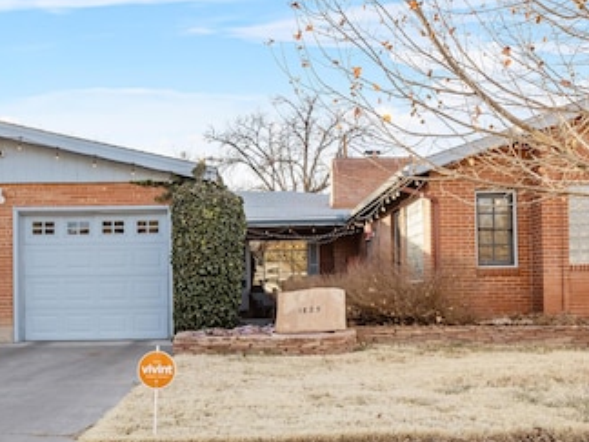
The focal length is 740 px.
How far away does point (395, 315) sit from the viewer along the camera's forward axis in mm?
12791

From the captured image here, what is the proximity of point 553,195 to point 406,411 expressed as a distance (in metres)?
2.80

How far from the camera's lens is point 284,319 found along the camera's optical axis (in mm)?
12044

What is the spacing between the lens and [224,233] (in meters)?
13.2

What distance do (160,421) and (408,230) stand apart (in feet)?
36.7

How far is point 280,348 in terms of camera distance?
11344mm

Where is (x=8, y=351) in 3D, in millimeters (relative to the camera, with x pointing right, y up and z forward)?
(-4887, -2229, 12302)

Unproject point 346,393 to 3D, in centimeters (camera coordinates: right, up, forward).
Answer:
(53, -177, 751)

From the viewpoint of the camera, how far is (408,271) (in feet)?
45.7

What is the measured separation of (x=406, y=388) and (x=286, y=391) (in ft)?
4.24

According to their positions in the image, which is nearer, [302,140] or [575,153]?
[575,153]

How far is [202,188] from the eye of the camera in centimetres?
1338

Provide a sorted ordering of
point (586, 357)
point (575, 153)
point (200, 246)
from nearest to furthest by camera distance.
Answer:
point (575, 153) < point (586, 357) < point (200, 246)

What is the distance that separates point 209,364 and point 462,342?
450cm

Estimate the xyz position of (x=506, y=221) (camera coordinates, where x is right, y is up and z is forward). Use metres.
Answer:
(4.05, -0.02, 14.48)

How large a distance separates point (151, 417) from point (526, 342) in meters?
7.76

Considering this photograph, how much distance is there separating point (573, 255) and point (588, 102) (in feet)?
33.9

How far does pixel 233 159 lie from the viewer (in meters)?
42.2

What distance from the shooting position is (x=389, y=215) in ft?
60.9

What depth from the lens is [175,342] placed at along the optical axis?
38.0 ft

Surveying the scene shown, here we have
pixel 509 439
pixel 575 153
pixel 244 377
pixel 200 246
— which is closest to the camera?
pixel 575 153

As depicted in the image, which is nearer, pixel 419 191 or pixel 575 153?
pixel 575 153

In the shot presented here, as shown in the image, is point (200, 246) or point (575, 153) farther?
point (200, 246)
